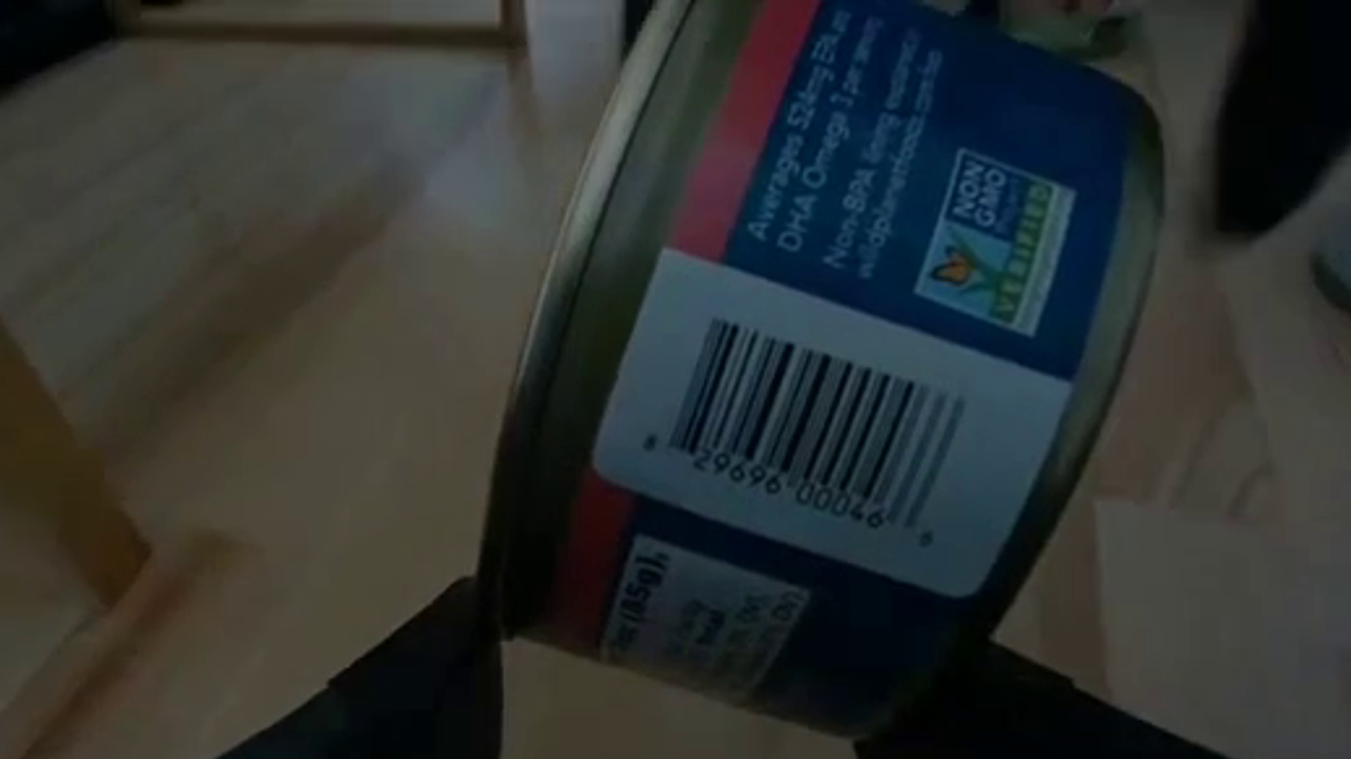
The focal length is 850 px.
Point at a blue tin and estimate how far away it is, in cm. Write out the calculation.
Position in the image: (835, 342)
Edge pixels: (553, 268), (1096, 436)
Size in the image = √((1096 - 553)² + (436 - 268)²) = 568 px
Actual size ≈ 4.4 cm
Distance = focal length × actual size / size in the image = 850 × 4.4 / 568 = 6.6 cm
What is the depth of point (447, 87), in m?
0.42
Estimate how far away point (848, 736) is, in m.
0.09
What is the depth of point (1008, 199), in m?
0.07
